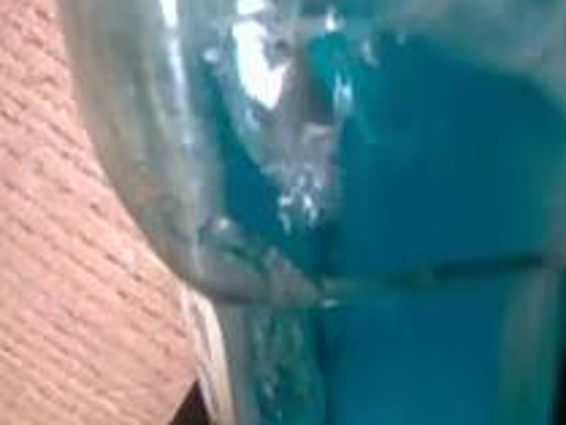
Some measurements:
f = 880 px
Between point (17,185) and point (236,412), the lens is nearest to point (236,412).
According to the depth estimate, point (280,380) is 6.3 cm from the camera.
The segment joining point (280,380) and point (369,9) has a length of 2.6 cm.
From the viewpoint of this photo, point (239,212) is 6.0 cm away.
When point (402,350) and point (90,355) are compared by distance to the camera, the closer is point (402,350).
